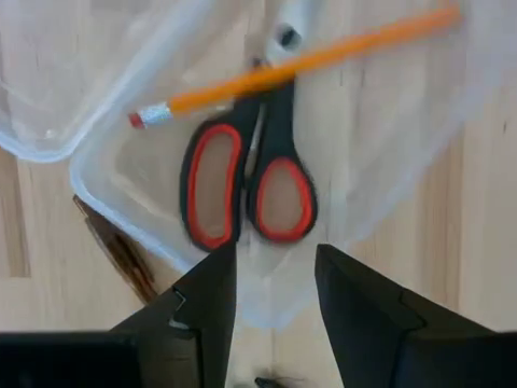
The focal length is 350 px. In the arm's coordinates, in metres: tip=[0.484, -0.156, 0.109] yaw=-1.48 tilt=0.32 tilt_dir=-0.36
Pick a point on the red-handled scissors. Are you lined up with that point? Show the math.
Red-handled scissors: pixel (248, 184)
Going straight down, the gripper lands at: (242, 221)
Error right in the picture: about 0.003 m
Error up in the picture: about 0.021 m
Picture right, in the arm's axes = (cos(yaw), sin(yaw)) = (cos(-1.48), sin(-1.48)) = (0.091, -0.996)
Picture up, in the arm's axes = (-sin(yaw), cos(yaw)) = (0.996, 0.091)
Move = error right * picture right + error up * picture up = 0.003 * (0.091, -0.996) + 0.021 * (0.996, 0.091) = (0.021, -0.001) m
New position = tip + move = (0.484, -0.156) + (0.021, -0.001) = (0.505, -0.157) m
Length of the move = sqrt(0.021^2 + (-0.001)^2) = 0.021 m
Lined up (within 0.02 m)? 0.021 >= 0.02, so no
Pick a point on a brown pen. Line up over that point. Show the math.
Brown pen: pixel (119, 253)
Going straight down, the gripper lands at: (242, 221)
Error right in the picture: about -0.068 m
Error up in the picture: about -0.017 m
Picture right, in the arm's axes = (cos(yaw), sin(yaw)) = (cos(-1.48), sin(-1.48)) = (0.091, -0.996)
Picture up, in the arm's axes = (-sin(yaw), cos(yaw)) = (0.996, 0.091)
Move = error right * picture right + error up * picture up = -0.068 * (0.091, -0.996) + (-0.017) * (0.996, 0.091) = (-0.023, 0.066) m
New position = tip + move = (0.484, -0.156) + (-0.023, 0.066) = (0.461, -0.090) m
Length of the move = sqrt((-0.023)^2 + 0.066^2) = 0.070 m
Already lined up (within 0.02 m)? 0.070 >= 0.02, so no
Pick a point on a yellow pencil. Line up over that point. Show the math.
Yellow pencil: pixel (296, 65)
Going straight down, the gripper lands at: (242, 221)
Error right in the picture: about 0.030 m
Error up in the picture: about 0.086 m
Picture right, in the arm's axes = (cos(yaw), sin(yaw)) = (cos(-1.48), sin(-1.48)) = (0.091, -0.996)
Picture up, in the arm's axes = (-sin(yaw), cos(yaw)) = (0.996, 0.091)
Move = error right * picture right + error up * picture up = 0.030 * (0.091, -0.996) + 0.086 * (0.996, 0.091) = (0.088, -0.022) m
New position = tip + move = (0.484, -0.156) + (0.088, -0.022) = (0.572, -0.178) m
Length of the move = sqrt(0.088^2 + (-0.022)^2) = 0.091 m
Already lined up (within 0.02 m)? 0.091 >= 0.02, so no
